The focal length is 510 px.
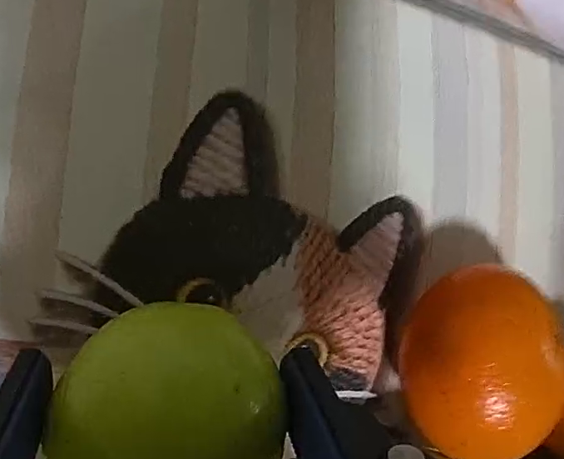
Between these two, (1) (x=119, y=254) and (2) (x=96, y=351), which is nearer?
(2) (x=96, y=351)

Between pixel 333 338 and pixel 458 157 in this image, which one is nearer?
pixel 333 338

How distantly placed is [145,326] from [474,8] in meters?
0.152

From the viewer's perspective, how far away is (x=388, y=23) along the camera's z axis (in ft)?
0.571

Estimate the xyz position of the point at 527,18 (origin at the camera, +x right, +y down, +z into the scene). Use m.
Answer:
(0.110, -0.087, 0.189)

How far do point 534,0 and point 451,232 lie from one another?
0.120m

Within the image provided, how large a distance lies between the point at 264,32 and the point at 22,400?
12.6 cm

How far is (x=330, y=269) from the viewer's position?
164 millimetres

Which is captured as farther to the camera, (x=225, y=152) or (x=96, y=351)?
(x=225, y=152)

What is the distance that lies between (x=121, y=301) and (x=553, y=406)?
0.455ft

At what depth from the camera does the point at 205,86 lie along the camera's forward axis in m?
0.147

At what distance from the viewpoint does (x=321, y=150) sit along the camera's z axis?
0.533 feet

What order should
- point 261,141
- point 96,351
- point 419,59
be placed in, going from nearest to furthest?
point 96,351 < point 261,141 < point 419,59

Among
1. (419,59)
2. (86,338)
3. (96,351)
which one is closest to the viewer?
(96,351)

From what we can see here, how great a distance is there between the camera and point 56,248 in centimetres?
13.0

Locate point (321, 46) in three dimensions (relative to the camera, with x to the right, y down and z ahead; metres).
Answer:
(0.015, -0.060, 0.163)

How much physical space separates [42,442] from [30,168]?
0.074m

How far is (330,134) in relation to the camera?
164 millimetres

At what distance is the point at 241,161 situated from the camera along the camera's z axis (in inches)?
5.96

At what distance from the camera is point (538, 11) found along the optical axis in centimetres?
19.9

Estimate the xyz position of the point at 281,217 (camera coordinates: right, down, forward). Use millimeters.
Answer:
(0, -4, 157)

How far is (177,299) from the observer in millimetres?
144
